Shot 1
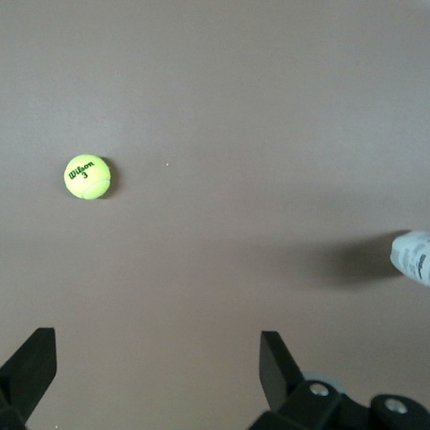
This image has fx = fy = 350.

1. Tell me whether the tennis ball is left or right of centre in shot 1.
Left
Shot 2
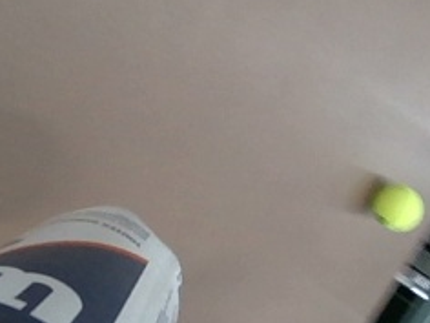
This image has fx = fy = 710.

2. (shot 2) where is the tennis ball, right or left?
Right
